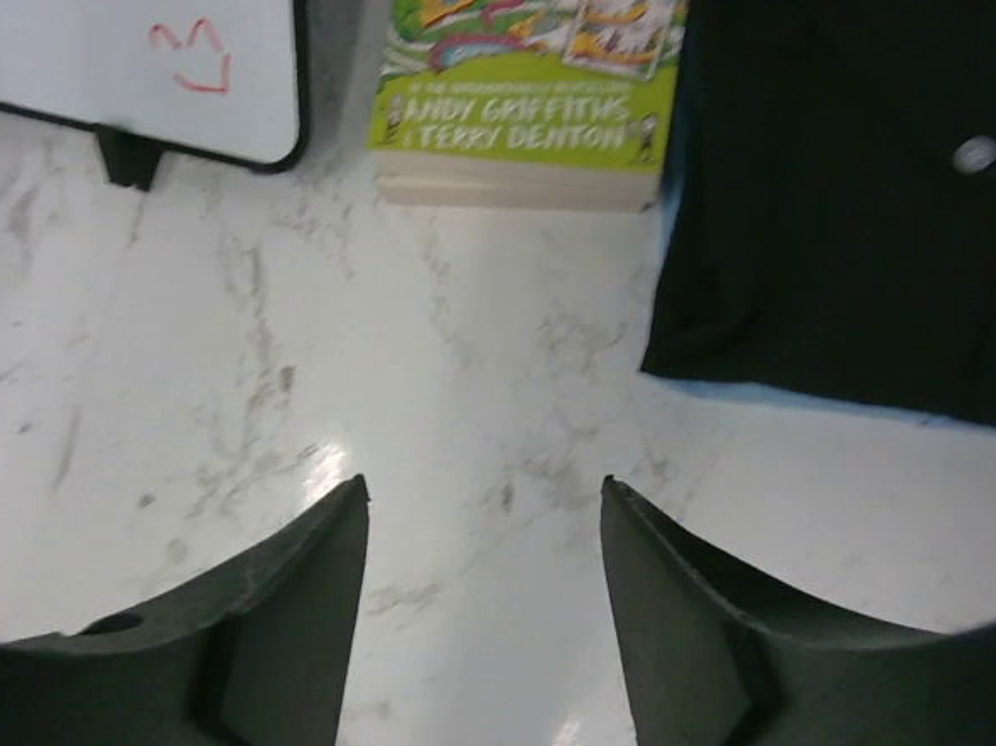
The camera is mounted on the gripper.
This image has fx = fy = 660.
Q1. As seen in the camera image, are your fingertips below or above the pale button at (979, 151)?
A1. below

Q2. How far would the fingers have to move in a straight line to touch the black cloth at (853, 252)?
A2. 7.9 inches

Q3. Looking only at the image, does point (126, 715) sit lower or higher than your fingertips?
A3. lower

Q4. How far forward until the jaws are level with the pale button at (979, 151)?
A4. 5.7 inches

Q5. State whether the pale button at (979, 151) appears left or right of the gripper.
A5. right

